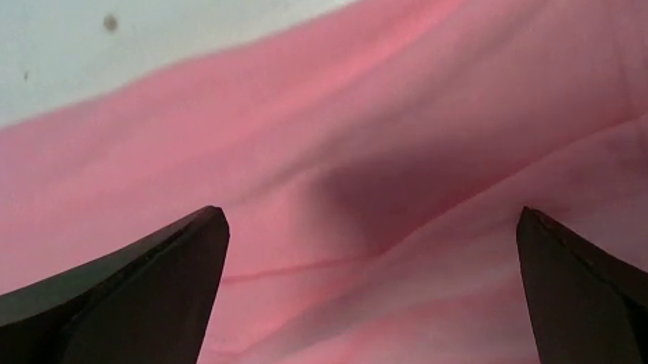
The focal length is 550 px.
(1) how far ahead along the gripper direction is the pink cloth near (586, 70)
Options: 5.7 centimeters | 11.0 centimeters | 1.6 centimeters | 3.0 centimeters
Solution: 3.0 centimeters
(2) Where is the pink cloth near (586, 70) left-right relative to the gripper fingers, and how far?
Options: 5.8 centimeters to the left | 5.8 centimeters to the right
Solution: 5.8 centimeters to the right
